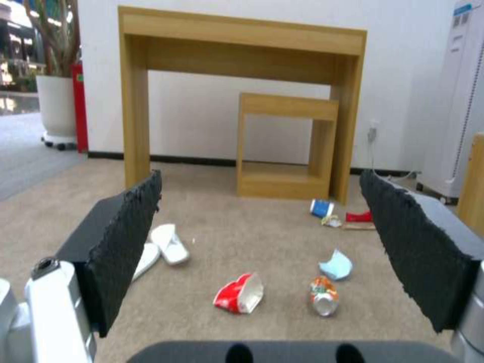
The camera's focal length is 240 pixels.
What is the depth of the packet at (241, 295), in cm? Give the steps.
Actual span ~ 13.3 cm
Opposite edges: (222, 308), (262, 283)
Span in the image = sqrt((262 - 222)**2 + (308 - 283)**2) = 47 px
Distance = focal length * actual span / span in the image = 240 * 13.3 / 47 = 67.9 cm
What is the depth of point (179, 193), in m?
1.445
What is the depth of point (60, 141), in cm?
205.4
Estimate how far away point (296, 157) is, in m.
2.023
